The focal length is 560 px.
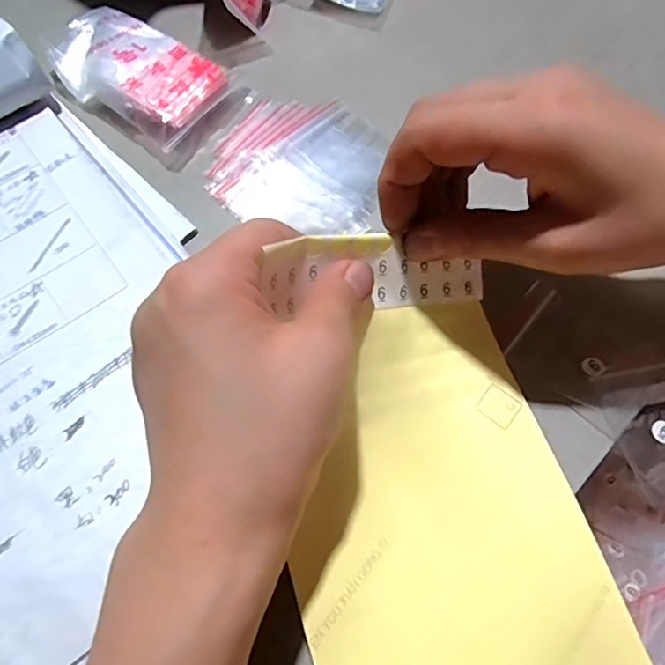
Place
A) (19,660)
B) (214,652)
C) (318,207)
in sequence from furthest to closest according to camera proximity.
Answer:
(318,207) > (19,660) > (214,652)

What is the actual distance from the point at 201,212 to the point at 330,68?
13.7cm

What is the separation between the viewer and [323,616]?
209mm

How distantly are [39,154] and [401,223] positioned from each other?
0.210 m

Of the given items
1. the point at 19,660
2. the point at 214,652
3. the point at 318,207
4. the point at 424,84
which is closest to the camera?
the point at 214,652

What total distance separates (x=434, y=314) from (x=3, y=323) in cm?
20.6

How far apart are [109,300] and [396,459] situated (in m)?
0.158

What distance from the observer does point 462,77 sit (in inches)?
14.02

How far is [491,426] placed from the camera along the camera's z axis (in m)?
0.251

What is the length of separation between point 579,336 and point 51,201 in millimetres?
288

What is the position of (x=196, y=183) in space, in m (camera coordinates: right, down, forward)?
(-0.077, -0.084, 0.320)

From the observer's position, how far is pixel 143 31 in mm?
348

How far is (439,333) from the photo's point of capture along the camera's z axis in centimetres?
26.4

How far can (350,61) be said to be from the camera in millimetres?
366

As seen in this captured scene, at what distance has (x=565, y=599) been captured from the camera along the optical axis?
0.223 metres

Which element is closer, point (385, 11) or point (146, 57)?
point (146, 57)

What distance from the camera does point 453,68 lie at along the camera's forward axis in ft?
1.189

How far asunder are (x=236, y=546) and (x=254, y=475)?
20 millimetres

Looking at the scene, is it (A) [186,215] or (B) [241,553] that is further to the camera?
(A) [186,215]

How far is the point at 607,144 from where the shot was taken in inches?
7.43

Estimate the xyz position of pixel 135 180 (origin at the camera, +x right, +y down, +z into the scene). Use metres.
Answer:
(-0.110, -0.085, 0.316)

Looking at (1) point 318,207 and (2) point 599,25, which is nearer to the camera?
(1) point 318,207

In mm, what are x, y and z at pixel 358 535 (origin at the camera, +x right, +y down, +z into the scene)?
(10, 82, 224)
